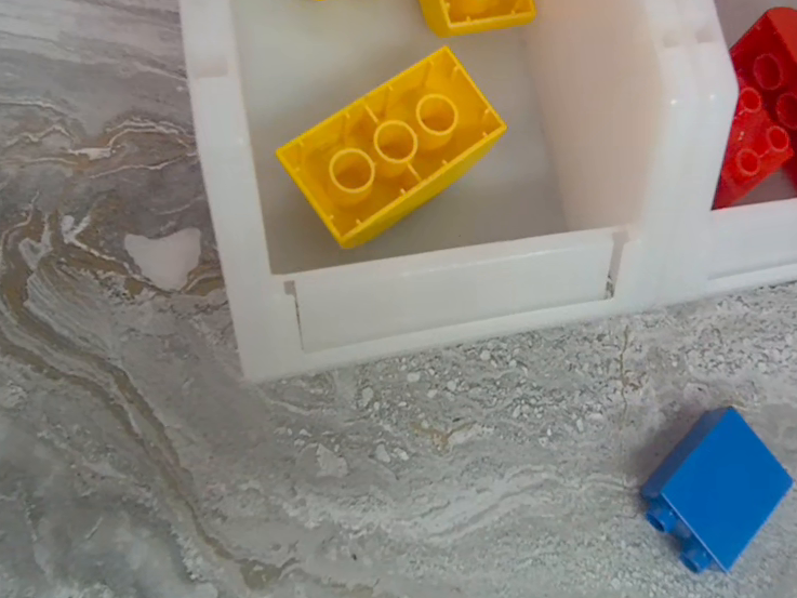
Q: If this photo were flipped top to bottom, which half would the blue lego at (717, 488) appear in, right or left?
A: right
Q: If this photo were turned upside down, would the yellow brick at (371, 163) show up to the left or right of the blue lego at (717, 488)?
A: right
